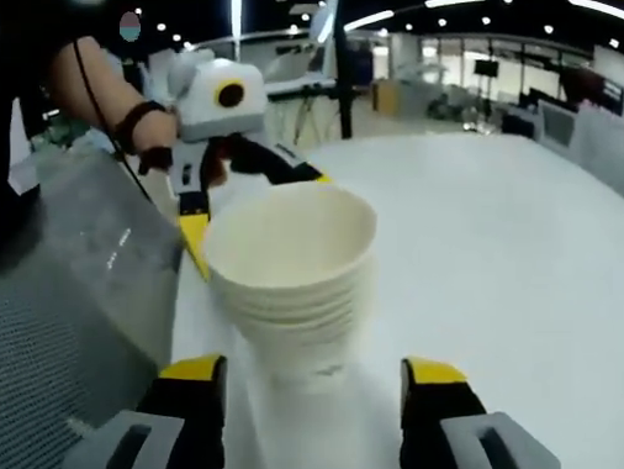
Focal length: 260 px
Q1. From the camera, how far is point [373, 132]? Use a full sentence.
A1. The camera sees point [373, 132] at a depth of 140.8 inches.

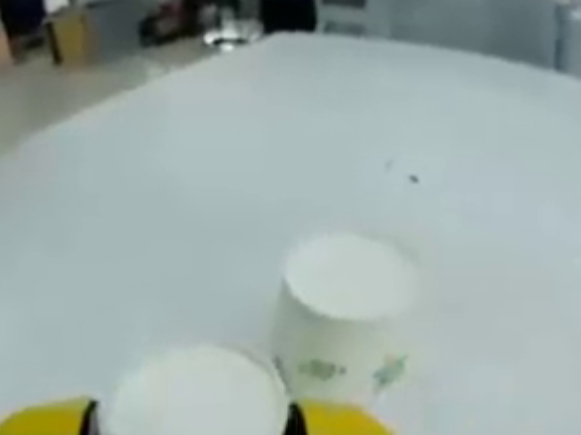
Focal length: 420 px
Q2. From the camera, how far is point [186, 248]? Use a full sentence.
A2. The camera sees point [186, 248] at a depth of 11.8 inches.

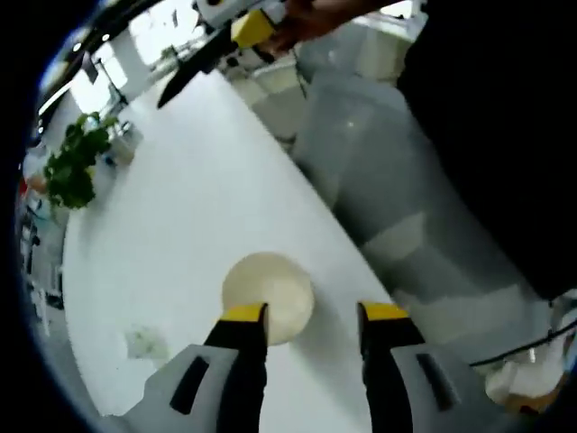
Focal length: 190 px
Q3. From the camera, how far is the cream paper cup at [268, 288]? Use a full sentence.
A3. The camera sees the cream paper cup at [268, 288] at a depth of 5.2 inches.

